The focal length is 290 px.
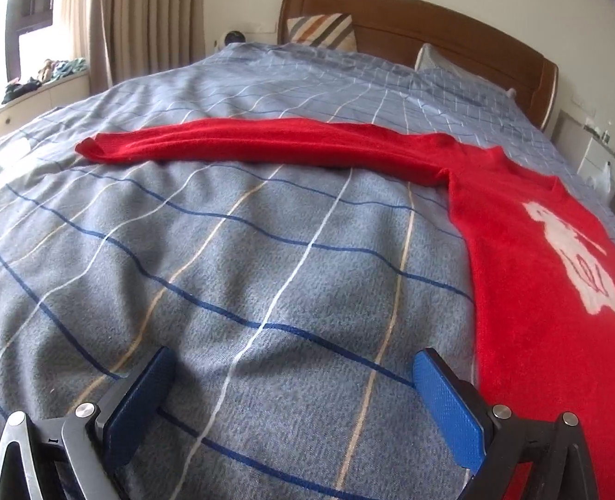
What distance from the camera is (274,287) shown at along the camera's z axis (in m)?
0.12

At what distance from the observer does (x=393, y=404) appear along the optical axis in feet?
0.28

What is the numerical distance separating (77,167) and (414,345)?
28.4 centimetres

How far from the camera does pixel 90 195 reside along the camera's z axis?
6.09 inches

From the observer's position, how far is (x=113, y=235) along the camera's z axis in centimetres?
12.8

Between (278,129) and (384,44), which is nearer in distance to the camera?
(278,129)

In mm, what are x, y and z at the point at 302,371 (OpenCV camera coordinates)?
(-2, 42, 93)

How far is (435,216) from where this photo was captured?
0.620 feet

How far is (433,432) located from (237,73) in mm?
759

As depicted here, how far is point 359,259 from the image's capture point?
14.0 cm

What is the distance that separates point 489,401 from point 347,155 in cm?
18.7

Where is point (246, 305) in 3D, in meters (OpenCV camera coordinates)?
(-0.025, 0.023, 0.113)

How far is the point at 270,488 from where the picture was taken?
0.203ft

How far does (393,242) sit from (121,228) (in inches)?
5.97

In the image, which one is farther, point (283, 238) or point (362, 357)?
point (283, 238)

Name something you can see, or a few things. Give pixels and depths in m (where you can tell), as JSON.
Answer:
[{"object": "red sweater", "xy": [541, 285]}, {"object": "grey-blue checked bedspread", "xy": [204, 285], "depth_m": 0.117}]

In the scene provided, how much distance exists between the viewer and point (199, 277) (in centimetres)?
12.0
